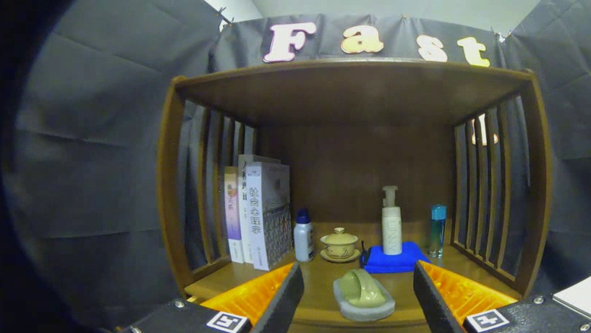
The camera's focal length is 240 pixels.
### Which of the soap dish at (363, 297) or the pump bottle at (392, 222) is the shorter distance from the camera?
The soap dish

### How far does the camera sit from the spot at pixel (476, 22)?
Around 132.1 centimetres

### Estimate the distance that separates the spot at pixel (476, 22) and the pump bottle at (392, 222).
Around 237.7 centimetres

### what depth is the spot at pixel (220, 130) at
Around 47.7 centimetres

